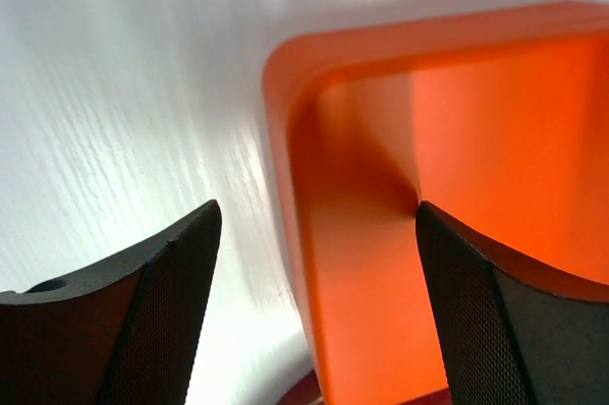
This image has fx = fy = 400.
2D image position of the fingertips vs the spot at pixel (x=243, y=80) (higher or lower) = lower
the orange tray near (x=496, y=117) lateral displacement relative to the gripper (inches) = right: 2.5
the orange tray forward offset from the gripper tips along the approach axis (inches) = 0.8
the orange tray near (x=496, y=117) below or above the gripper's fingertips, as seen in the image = above
